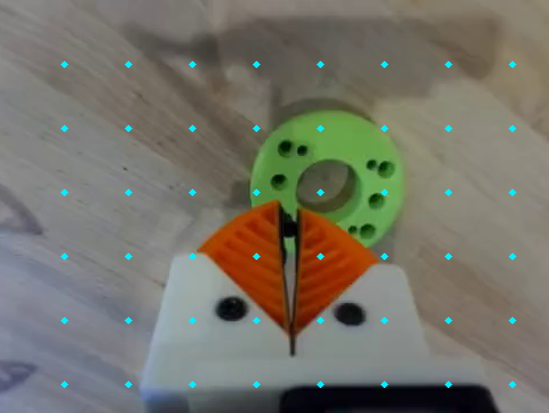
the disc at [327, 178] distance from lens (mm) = 251
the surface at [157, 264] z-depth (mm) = 270
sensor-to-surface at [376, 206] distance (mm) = 243
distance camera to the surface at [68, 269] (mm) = 269
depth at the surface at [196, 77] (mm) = 235
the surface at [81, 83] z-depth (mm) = 234
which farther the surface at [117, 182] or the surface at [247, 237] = surface at [117, 182]
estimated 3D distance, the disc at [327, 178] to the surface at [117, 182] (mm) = 126
